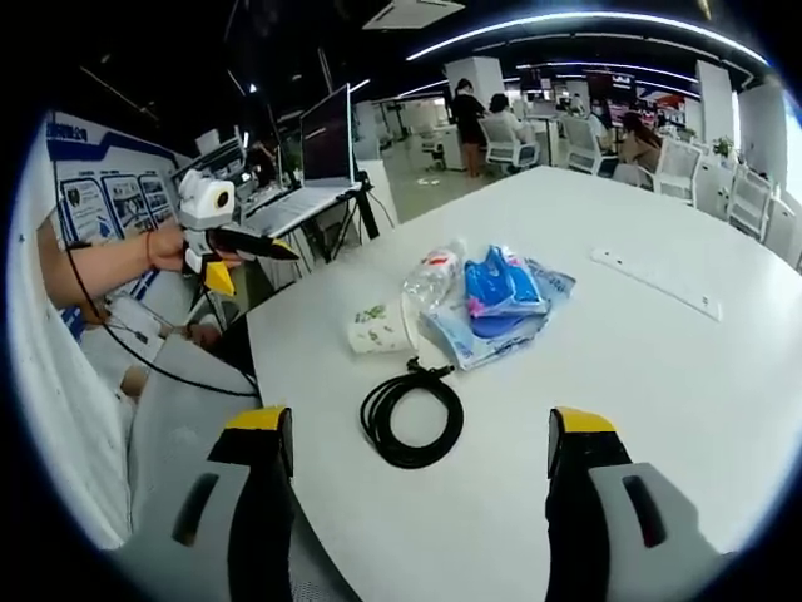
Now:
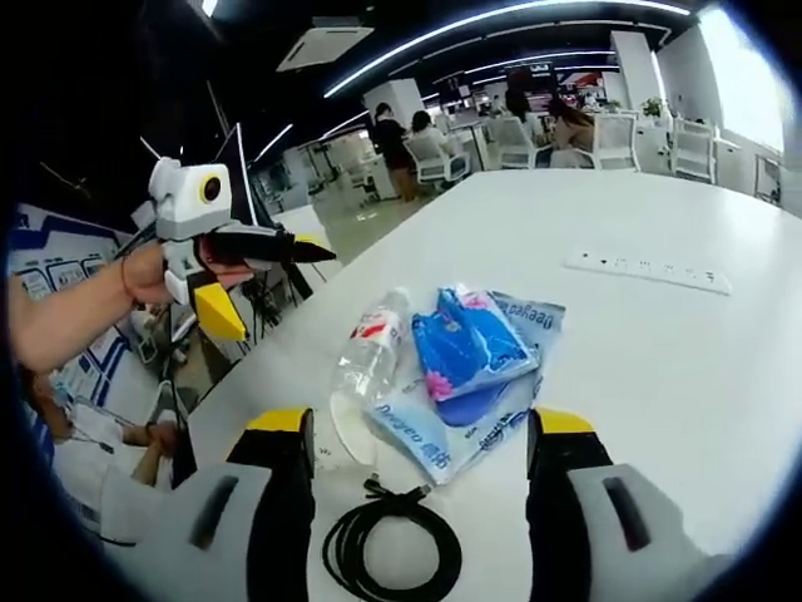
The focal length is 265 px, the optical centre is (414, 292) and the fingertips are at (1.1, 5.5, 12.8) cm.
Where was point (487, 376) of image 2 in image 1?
[510, 305]
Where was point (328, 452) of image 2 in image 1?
[391, 330]
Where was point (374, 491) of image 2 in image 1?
[412, 367]
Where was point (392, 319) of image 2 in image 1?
[452, 258]
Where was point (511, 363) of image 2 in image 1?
[528, 301]
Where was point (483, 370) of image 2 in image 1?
[508, 298]
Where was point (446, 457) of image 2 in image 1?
[470, 352]
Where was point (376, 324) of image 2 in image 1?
[440, 258]
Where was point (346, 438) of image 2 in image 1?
[407, 324]
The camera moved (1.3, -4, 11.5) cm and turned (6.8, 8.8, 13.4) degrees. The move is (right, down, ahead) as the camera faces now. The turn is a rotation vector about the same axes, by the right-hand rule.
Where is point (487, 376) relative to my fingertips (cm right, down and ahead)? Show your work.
Match in image 1: (510, 305)
Lens distortion: too large to triangulate
Depth ≈ 21.3 cm
Right of the camera ≈ 6.3 cm
Down from the camera ≈ 7.2 cm
From the fingertips = (right, down, depth) − fingertips = (6.3, 7.2, 21.3) − (1.1, 5.5, 12.8) = (5.2, 1.7, 8.5) cm
Is that point where the fingertips would close? no
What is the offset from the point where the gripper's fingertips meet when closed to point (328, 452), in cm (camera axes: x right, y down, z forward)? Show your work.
Match in image 1: (391, 330)
Lens distortion: too large to triangulate
Depth ≈ 18.2 cm
Right of the camera ≈ -7.1 cm
Down from the camera ≈ 13.2 cm
From the fingertips = (right, down, depth) − fingertips = (-7.1, 13.2, 18.2) − (1.1, 5.5, 12.8) = (-8.2, 7.7, 5.4) cm
Is that point where the fingertips would close? no
